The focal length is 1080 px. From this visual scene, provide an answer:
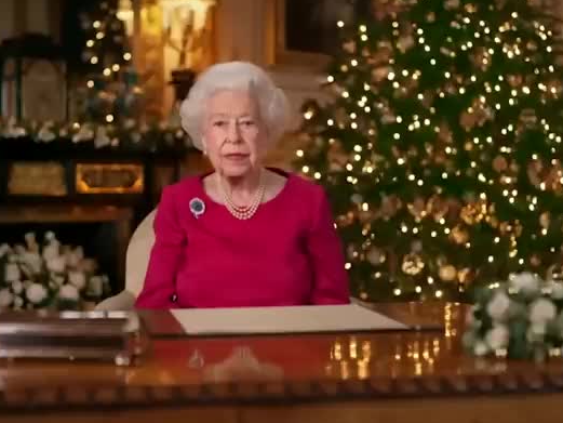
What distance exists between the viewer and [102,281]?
16.6ft

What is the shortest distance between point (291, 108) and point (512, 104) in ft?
8.75

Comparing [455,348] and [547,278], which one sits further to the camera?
[547,278]

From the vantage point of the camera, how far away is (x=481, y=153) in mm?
4872

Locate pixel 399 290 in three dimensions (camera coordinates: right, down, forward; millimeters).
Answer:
(519, 348, 4766)

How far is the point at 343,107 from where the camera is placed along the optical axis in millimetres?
5083

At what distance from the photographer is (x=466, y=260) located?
4803mm

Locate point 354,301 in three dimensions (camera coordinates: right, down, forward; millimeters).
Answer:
(162, 198, 2388)

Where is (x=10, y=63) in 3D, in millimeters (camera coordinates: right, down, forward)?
(-1314, -718, 5166)

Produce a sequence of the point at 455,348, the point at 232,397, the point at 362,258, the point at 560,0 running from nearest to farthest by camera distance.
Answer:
the point at 232,397
the point at 455,348
the point at 362,258
the point at 560,0

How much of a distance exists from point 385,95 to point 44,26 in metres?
1.71

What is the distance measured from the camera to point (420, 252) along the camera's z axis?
188 inches

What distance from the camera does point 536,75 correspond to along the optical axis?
16.6 feet

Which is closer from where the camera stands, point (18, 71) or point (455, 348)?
point (455, 348)

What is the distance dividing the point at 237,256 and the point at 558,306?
0.91 meters

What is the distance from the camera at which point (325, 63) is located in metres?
6.12

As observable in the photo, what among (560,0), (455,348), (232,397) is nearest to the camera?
(232,397)

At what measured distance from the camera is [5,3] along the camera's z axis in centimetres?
513

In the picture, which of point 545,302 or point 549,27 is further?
point 549,27

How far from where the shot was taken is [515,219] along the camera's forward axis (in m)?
4.85

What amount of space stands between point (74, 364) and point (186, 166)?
4.19 metres

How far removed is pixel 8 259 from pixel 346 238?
166cm

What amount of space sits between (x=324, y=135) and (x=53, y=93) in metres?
1.37
